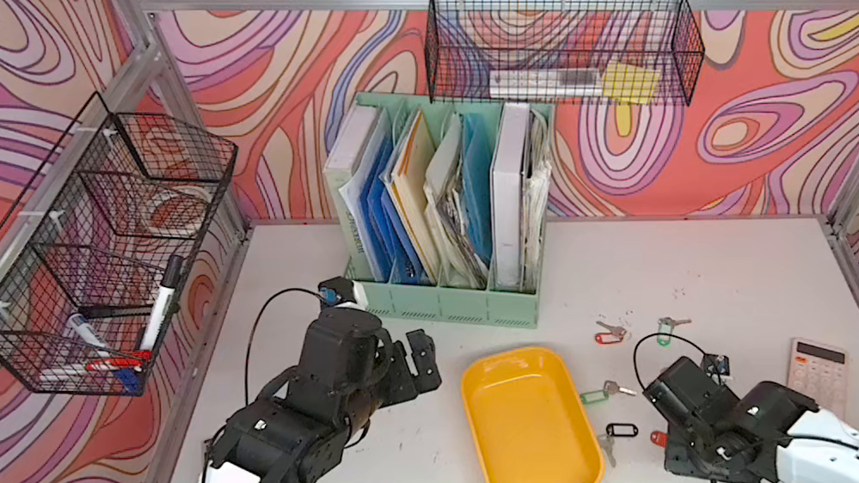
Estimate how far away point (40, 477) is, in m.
0.76
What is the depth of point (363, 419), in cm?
60.1
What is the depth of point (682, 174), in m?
1.20
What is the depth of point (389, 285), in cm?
102.4
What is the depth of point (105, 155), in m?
0.81
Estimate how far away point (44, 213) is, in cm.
71.0
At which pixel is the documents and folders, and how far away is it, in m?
(429, 199), 0.947 m
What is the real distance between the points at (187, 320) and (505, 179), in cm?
60.9
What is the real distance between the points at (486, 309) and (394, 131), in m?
0.32
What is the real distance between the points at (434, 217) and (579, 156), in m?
0.34
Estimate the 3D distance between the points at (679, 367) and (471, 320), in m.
0.48
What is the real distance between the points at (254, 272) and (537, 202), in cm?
58.2
